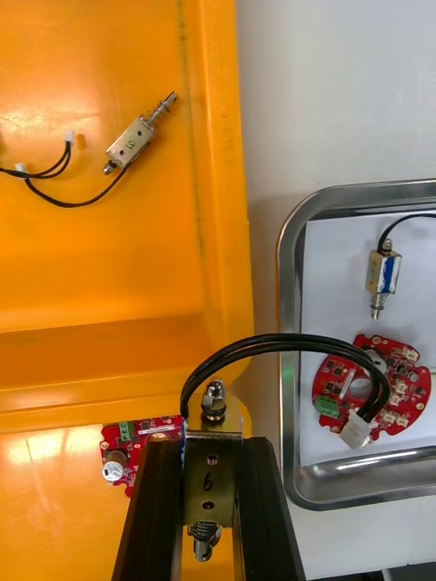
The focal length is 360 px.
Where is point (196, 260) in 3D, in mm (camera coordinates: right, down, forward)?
(-9, -14, 248)

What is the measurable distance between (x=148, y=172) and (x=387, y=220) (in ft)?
0.546

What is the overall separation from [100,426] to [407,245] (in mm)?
270

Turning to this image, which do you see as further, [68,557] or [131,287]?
[68,557]

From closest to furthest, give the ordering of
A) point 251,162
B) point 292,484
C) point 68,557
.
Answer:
point 251,162 → point 292,484 → point 68,557

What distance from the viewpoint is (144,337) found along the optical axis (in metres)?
0.236

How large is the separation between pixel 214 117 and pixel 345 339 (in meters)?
0.193

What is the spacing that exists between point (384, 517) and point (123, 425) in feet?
0.902

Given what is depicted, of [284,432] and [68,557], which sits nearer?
[284,432]

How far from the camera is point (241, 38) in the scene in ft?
0.690

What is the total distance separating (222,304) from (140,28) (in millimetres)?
166

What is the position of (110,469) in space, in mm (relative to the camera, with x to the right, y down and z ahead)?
(-74, 141, 265)

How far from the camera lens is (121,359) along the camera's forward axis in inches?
8.37

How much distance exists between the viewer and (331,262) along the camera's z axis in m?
0.254

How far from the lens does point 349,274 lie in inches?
10.16

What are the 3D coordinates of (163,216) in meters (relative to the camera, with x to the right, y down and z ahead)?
(-0.031, -0.043, 0.237)

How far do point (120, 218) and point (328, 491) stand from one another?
275 millimetres

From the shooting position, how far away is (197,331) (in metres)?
0.236

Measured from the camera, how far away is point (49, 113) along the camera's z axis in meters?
0.212

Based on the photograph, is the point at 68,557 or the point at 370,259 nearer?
the point at 370,259

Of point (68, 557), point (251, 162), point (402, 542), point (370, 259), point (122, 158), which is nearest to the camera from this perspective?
point (122, 158)

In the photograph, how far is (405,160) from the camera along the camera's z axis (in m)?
0.240

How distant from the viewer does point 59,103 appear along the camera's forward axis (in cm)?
21.1
